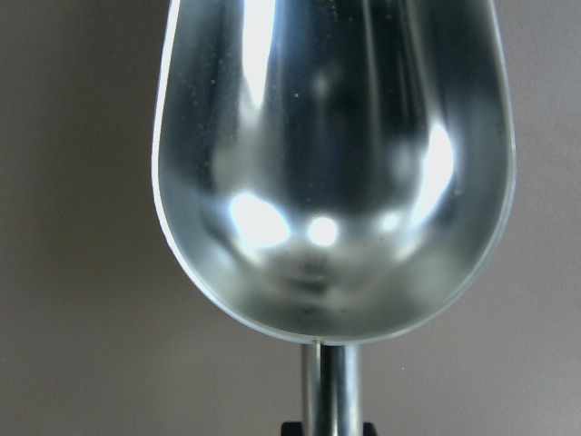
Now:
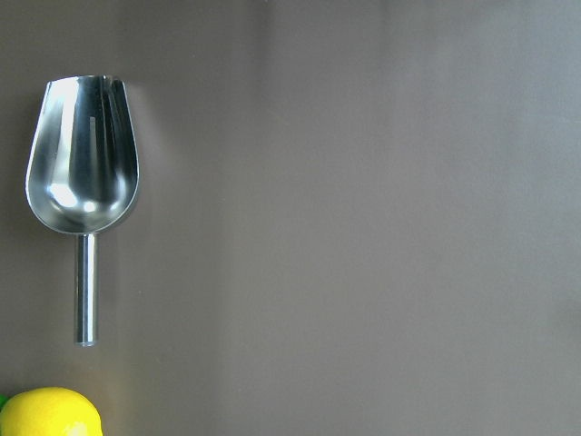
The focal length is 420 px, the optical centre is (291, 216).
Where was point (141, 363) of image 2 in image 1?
out of view
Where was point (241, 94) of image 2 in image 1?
out of view
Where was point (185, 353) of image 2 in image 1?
out of view
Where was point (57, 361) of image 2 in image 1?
out of view
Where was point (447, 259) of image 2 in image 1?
out of view
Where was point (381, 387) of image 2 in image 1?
out of view
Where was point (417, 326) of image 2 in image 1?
out of view
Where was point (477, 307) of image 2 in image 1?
out of view
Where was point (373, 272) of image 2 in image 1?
out of view
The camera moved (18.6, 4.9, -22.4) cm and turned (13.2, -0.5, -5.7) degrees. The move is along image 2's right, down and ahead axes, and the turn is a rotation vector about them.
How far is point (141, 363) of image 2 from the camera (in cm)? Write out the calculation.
In image 1: out of view, so can't triangulate
Depth ~ 41.5 cm
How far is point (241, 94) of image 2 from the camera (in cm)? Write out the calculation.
In image 1: out of view, so can't triangulate
Depth ~ 39.5 cm
